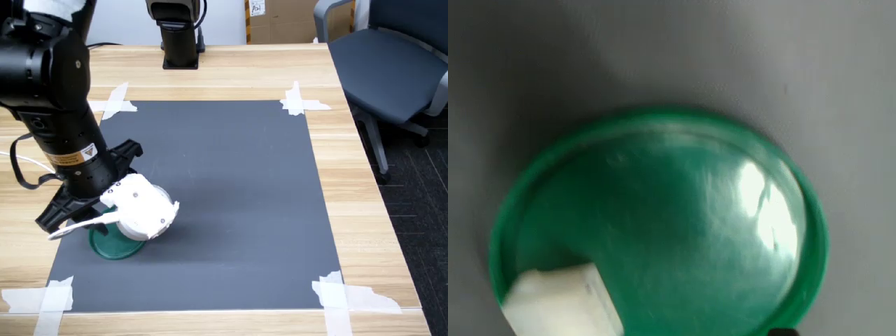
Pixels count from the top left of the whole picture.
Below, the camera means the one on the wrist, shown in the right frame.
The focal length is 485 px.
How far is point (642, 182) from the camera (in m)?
0.12
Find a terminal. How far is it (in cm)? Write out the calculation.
Pixel: (565, 314)
Endpoints: (511, 327), (617, 314)
Size in pixels = √((617 - 511)² + (327 - 314)²) = 107 px
True size ≈ 2.9 cm
Depth = focal length × true size / size in pixels = 485 × 2.9 / 107 = 13.1 cm
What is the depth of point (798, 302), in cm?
14.4
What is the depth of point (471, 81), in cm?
11.0
